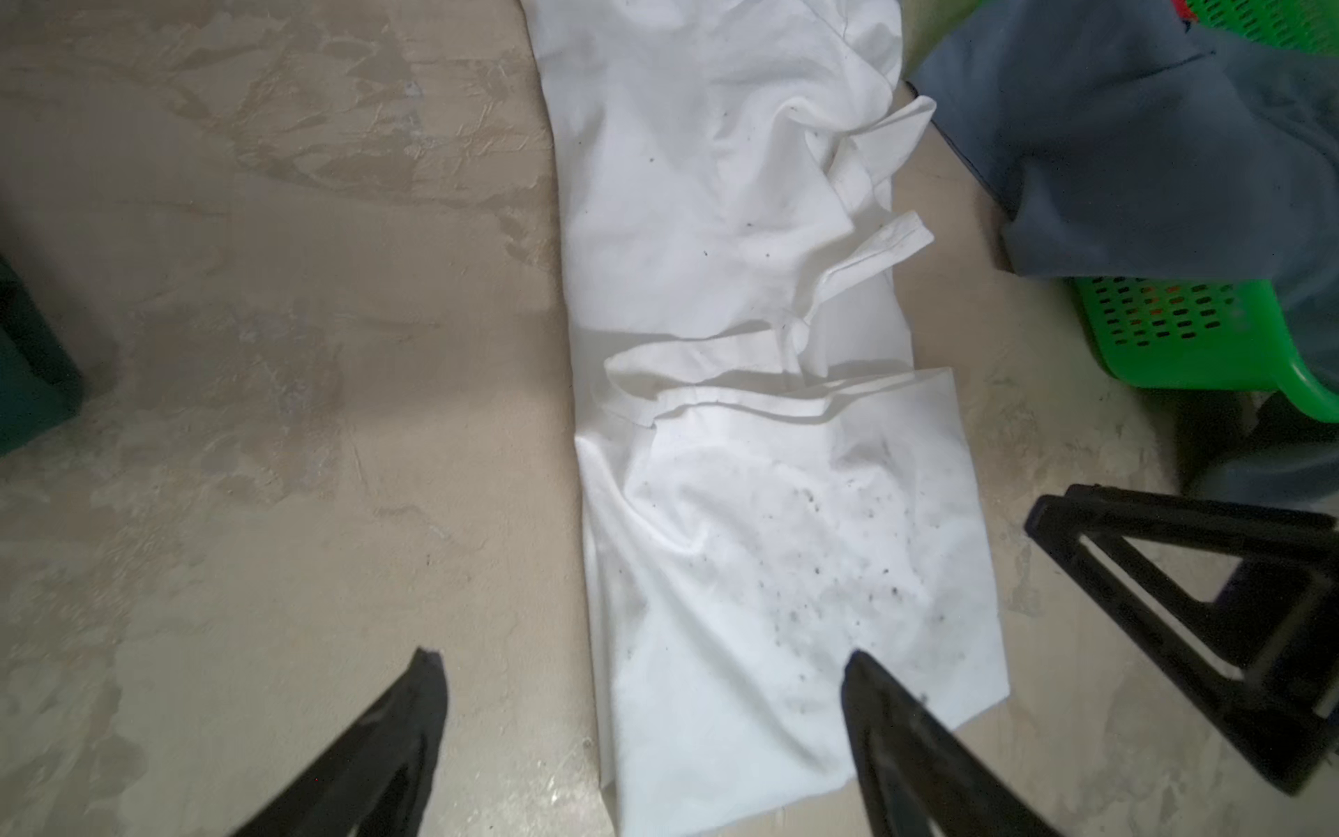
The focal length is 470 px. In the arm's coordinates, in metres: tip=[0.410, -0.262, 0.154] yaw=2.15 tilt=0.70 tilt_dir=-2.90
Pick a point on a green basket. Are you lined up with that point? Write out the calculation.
Green basket: at (1183, 335)
Where the gripper would land if lowered straight down: (560, 575)
Offset right in the image ≈ 0.376 m
Offset up in the image ≈ 0.127 m
Image right, in the arm's axes = (cos(yaw), sin(yaw)) = (cos(2.15), sin(2.15)) = (-0.547, 0.837)
Image up, in the arm's axes = (-sin(yaw), cos(yaw)) = (-0.837, -0.547)
Move = offset right × image right + offset up × image up = 0.376 × (-0.547, 0.837) + 0.127 × (-0.837, -0.547) = (-0.312, 0.245) m
Goal = tip + move = (0.410, -0.262) + (-0.312, 0.245) = (0.098, -0.017) m
Length of the move = √((-0.312)² + 0.245²) = 0.397 m
Lined up (within 0.02 m)? 0.397 ≥ 0.02, so no
